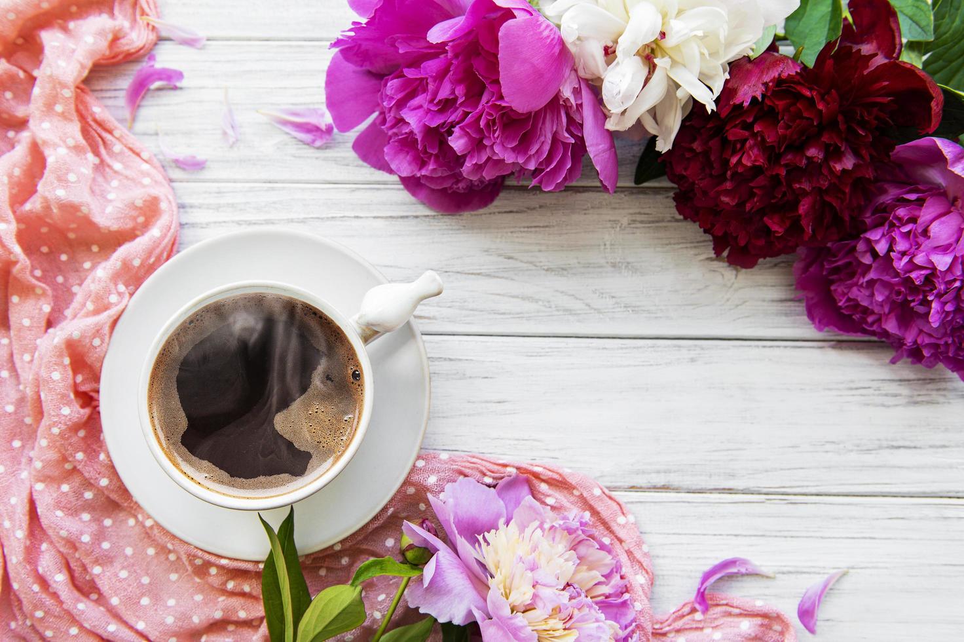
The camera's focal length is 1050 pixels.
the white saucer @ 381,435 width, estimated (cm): 15
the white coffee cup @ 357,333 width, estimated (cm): 9
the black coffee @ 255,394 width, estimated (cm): 10
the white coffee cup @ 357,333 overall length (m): 0.14
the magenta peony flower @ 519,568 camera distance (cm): 46
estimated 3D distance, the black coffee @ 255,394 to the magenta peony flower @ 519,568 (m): 0.14
